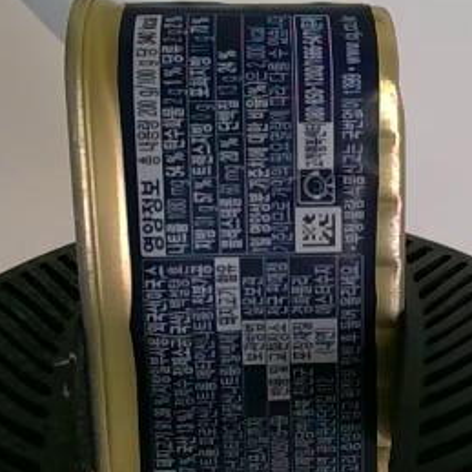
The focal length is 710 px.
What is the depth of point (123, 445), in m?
0.11
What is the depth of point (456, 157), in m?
0.59
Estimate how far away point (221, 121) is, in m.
0.10
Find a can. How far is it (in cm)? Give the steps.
Location: (236, 132)
Edge pixels: (81, 278), (402, 257)
Size in the image = sqrt((402 - 81)^2 + (278 - 257)^2) = 322 px
Actual size: about 4.7 cm
Distance from the camera = focal length * actual size / size in the image = 710 * 4.7 / 322 = 10.4 cm
